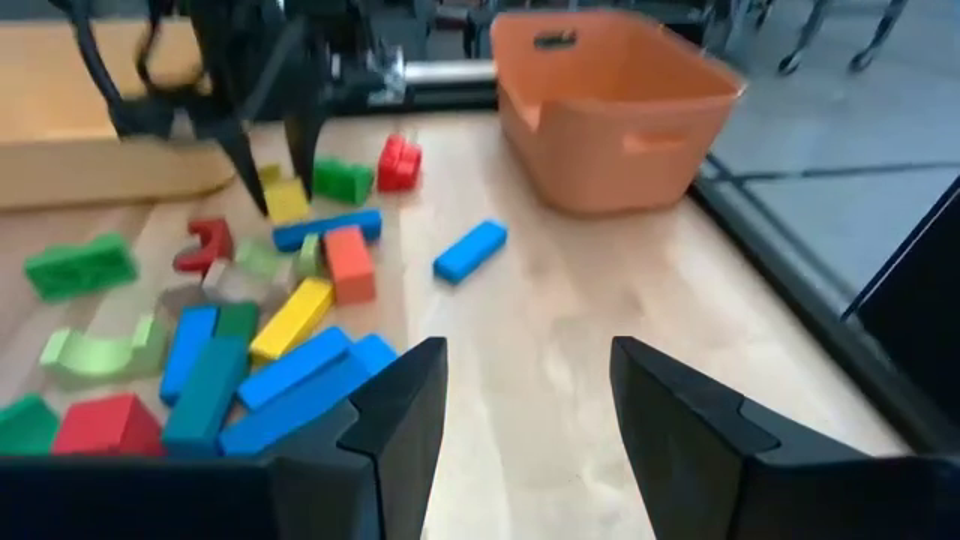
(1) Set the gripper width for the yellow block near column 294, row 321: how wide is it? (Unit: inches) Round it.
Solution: about 1 inch
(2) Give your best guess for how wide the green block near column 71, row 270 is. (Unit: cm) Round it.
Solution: about 4 centimetres
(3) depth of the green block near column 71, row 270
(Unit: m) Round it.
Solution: about 0.37 metres
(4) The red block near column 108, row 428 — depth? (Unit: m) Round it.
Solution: about 0.23 metres
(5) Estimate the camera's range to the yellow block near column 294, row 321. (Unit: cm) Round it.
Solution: about 35 centimetres
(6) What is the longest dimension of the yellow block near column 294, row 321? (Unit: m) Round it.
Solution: about 0.08 metres
